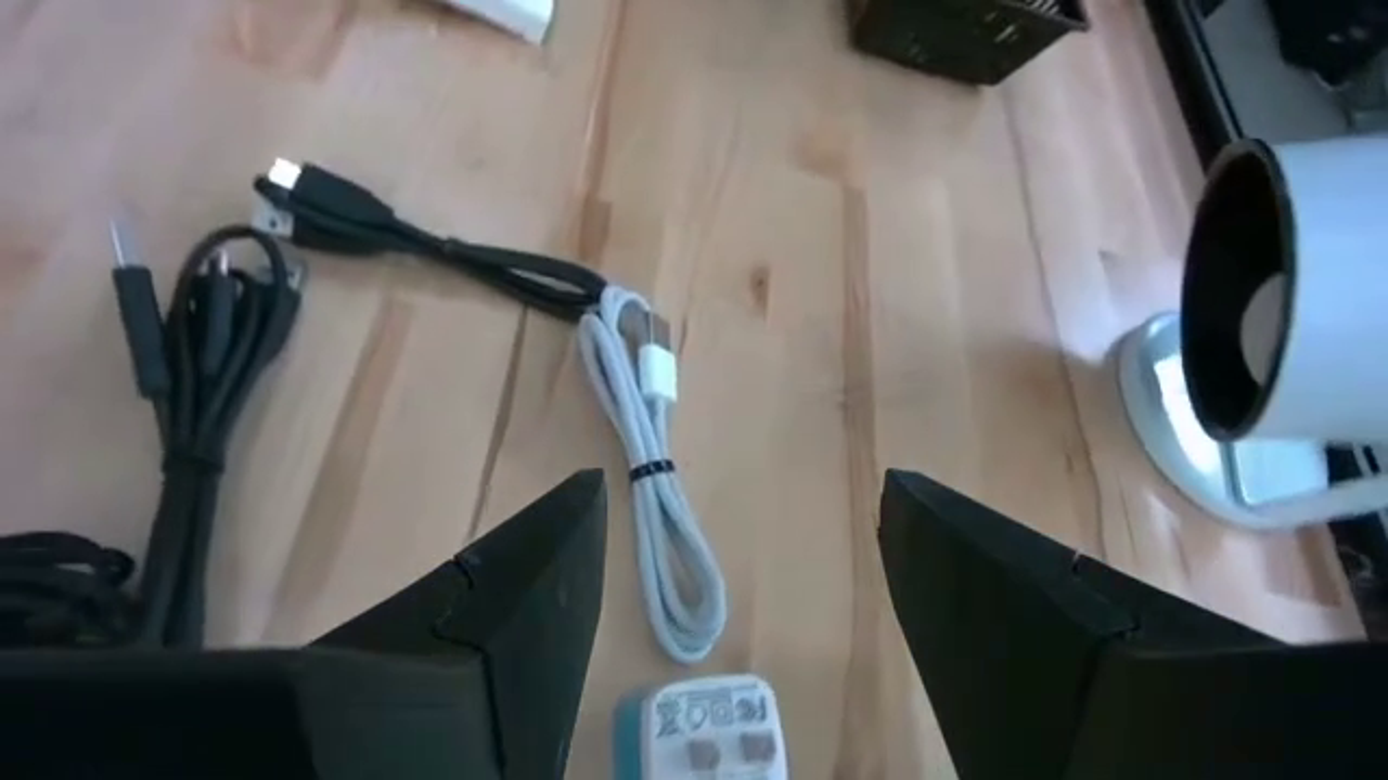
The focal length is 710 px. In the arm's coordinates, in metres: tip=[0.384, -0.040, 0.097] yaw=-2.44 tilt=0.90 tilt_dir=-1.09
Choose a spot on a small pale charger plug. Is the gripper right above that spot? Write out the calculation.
Small pale charger plug: pixel (699, 726)
Where the gripper would land: (626, 632)
Offset right in the picture ≈ 0.012 m
Offset up in the picture ≈ -0.026 m
Picture right, in the arm's axes = (cos(yaw), sin(yaw)) = (cos(-2.44), sin(-2.44)) = (-0.764, -0.645)
Picture up, in the arm's axes = (-sin(yaw), cos(yaw)) = (0.645, -0.764)
Move = offset right × picture right + offset up × picture up = 0.012 × (-0.764, -0.645) + (-0.026) × (0.645, -0.764) = (-0.026, 0.012) m
Target = tip + move = (0.384, -0.040) + (-0.026, 0.012) = (0.358, -0.028) m
Length of the move = √((-0.026)² + 0.012²) = 0.029 m
Lined up (within 0.02 m)? 0.029 ≥ 0.02, so no
